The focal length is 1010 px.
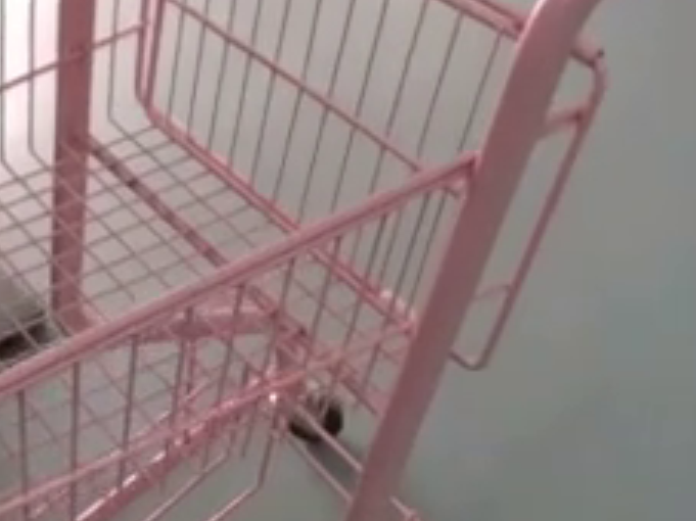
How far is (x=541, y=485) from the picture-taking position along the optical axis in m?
1.23

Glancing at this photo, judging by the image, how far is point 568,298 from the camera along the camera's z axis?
4.751 ft

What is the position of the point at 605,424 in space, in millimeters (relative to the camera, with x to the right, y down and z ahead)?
(329, 212, 1296)

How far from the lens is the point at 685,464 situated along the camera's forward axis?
1.26 meters

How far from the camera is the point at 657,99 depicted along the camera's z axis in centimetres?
180.5

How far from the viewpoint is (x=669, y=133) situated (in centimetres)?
173.5

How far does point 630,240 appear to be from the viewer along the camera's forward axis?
5.046 feet

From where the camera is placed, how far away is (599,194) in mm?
1614

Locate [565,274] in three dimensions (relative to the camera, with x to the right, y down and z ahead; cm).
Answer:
(31.6, 2.3, 148.2)

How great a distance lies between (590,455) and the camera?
1264 millimetres

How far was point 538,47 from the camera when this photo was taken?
1.437 ft
